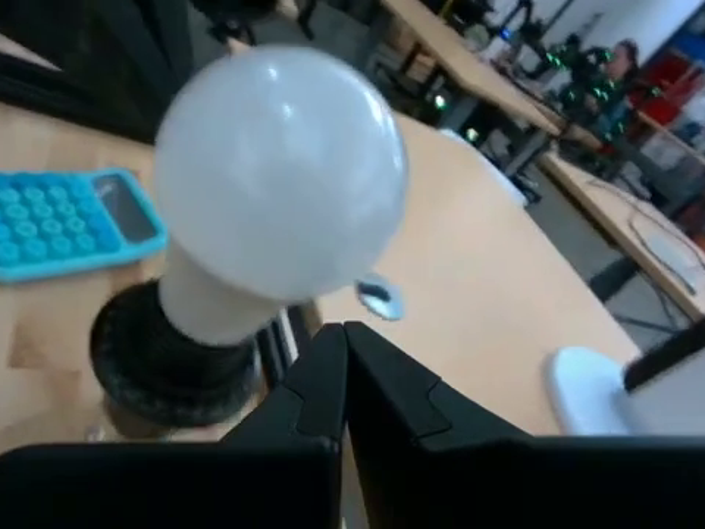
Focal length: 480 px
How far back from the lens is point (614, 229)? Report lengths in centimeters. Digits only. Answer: 149.5
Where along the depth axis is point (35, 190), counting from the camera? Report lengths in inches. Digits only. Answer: 15.1
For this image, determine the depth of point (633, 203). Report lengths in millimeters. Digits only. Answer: 1904
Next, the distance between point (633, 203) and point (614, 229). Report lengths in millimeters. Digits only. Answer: 511
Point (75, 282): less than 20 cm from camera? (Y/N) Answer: N.
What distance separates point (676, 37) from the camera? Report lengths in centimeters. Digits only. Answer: 481.9
